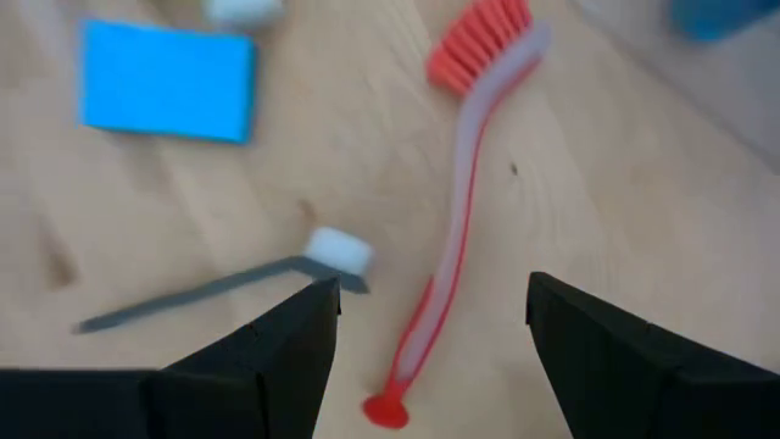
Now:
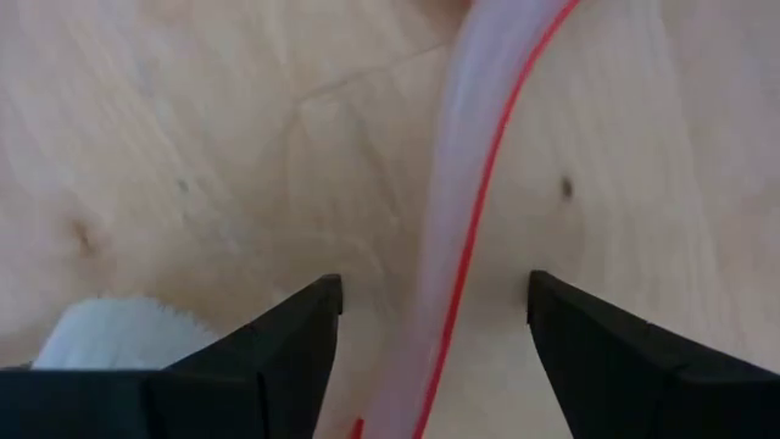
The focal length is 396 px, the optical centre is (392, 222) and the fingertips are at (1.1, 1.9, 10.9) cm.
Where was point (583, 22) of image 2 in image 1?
[513, 103]
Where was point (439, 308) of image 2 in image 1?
[459, 225]
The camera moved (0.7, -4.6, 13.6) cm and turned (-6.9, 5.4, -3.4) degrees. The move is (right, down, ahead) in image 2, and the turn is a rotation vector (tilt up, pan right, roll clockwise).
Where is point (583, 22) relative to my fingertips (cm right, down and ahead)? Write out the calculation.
In image 1: (513, 103)
Lens distortion: small
Corrected for the turn = (513, 103) rotated by (6.9, -5.4, 3.4) degrees = (486, 59)
Disparity in x = 486 - 583 = -97 px
Pixels from centre = 486 - 392 = 94 px
Depth = (focal length × move right - pixels from centre × move ahead) / disparity = (396 × 0.7 - 94 × 13.6) / (-97) = (277.2 - 1278.4) / (-97) = -1001.2 / (-97) = 10.3 cm
Right of the camera = (x - centre x) × depth / focal length = (583 - 392) × 10.3 / 396 = 5.0 cm
Down from the camera = (y - centre y) × depth / focal length = (22 - 222) × 10.3 / 396 = -5.2 cm
Offset = (right, down, depth) - fingertips = (5.0, -5.2, 10.3) - (1.1, 1.9, 10.9) = (3.9, -7.1, -0.6) cm
Between the fingers? no
